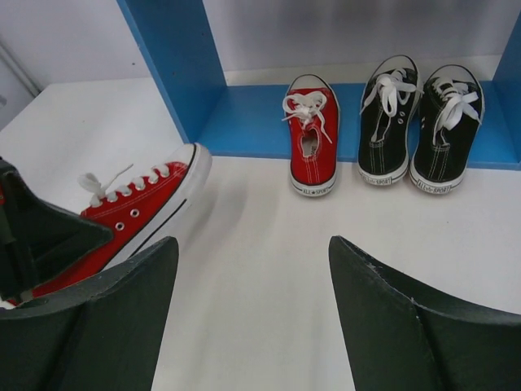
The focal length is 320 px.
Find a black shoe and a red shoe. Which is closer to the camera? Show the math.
Black shoe: at (453, 102), depth ~ 39.5 cm
Red shoe: at (310, 103), depth ~ 48.7 cm
Compare the depths: 39.5 < 48.7
Answer: black shoe
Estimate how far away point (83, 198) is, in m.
0.550
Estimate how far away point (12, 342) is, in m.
0.049
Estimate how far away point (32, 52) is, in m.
0.813
